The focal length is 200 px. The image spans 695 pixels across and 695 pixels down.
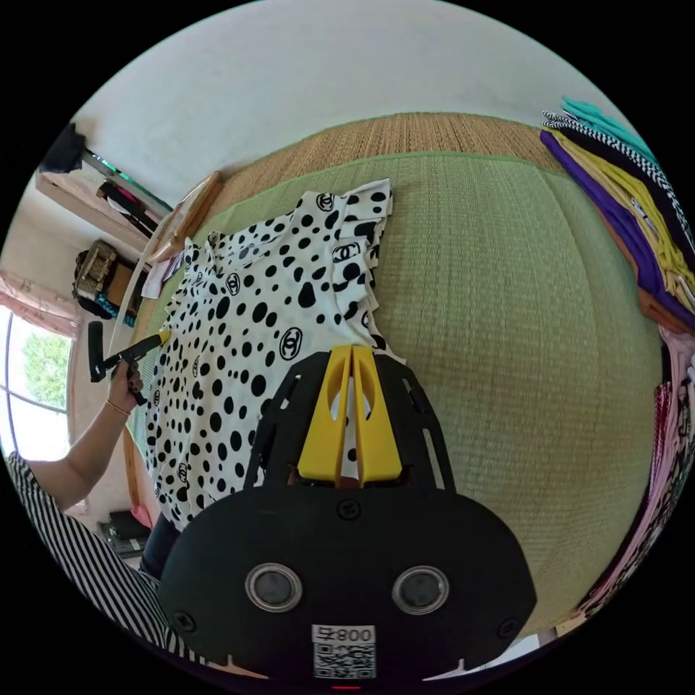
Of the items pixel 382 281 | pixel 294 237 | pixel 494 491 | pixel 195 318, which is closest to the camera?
pixel 494 491

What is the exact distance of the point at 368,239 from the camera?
8.32 inches

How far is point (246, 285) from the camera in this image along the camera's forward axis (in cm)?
27.9

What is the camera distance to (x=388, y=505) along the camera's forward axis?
0.148 feet

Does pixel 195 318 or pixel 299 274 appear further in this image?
pixel 195 318

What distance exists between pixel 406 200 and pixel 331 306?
18.1 cm

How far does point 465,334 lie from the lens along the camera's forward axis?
0.168m

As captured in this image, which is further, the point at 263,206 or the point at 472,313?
the point at 263,206

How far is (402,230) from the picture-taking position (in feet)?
0.696

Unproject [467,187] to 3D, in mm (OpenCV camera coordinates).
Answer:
(160, -225, 190)

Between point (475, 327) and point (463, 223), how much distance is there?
5.20 inches

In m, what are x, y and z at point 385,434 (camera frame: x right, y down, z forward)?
(0.013, 0.030, 0.070)

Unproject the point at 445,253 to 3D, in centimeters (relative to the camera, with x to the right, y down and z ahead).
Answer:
(10.3, -10.7, 18.8)

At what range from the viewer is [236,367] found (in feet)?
0.835

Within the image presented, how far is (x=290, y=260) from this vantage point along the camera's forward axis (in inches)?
10.03

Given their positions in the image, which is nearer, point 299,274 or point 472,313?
point 472,313

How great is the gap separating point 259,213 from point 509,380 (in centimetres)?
49.2

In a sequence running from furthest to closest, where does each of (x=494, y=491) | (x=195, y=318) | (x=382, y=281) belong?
(x=195, y=318)
(x=382, y=281)
(x=494, y=491)

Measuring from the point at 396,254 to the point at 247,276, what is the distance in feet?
0.741

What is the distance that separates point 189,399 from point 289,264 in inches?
11.15

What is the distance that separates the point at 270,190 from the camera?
348 mm

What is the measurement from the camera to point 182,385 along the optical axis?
301mm

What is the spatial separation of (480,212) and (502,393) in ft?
0.696
